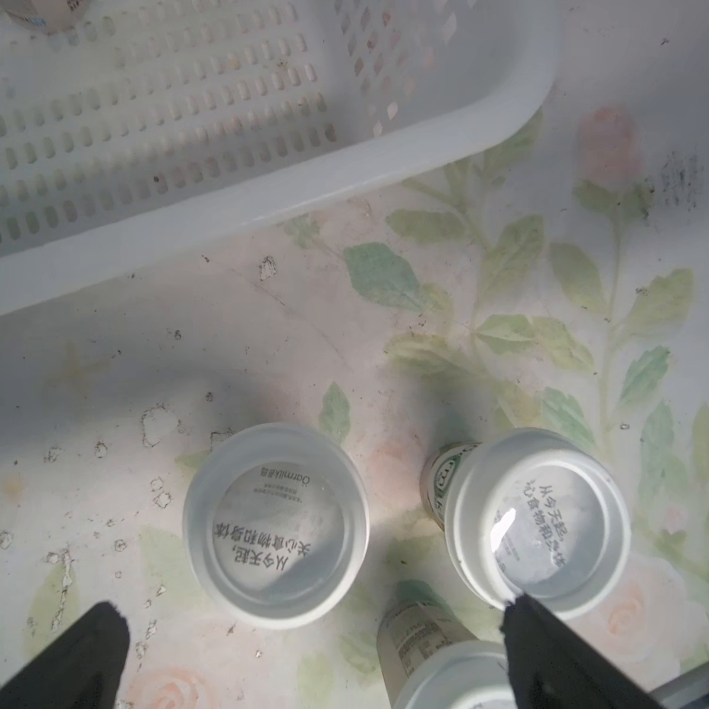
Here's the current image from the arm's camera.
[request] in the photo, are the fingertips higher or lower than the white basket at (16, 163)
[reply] The fingertips are lower in the photo.
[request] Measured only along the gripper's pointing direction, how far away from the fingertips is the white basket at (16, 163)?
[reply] 162 mm or so.
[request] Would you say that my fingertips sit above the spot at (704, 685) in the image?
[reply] Yes.
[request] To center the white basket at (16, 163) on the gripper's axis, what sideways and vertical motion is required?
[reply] You'd move 149 mm left and 88 mm up.
